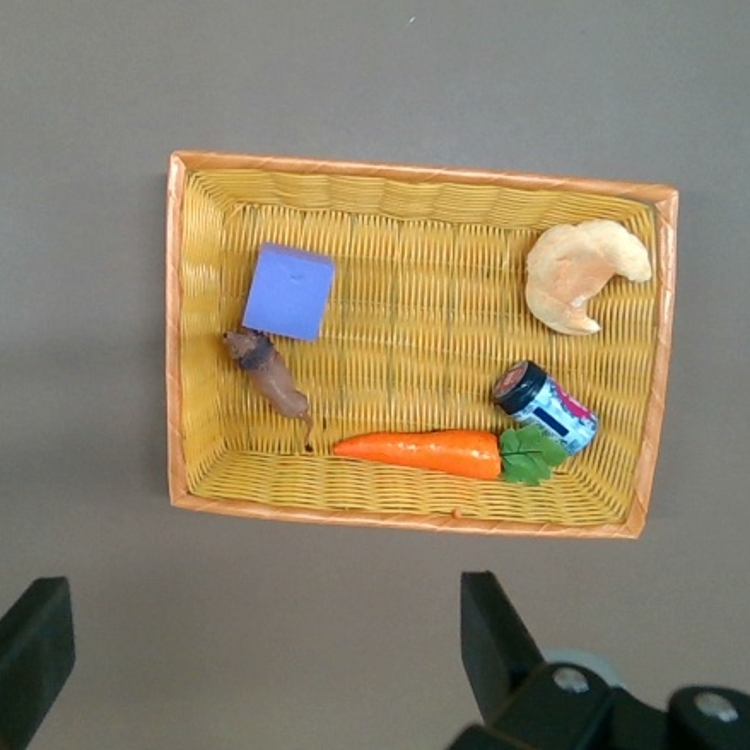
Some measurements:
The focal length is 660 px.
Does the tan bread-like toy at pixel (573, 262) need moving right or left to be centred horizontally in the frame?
Left.
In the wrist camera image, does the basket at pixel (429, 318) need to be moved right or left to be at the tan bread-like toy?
Right.
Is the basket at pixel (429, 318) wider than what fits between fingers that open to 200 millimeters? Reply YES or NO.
YES.
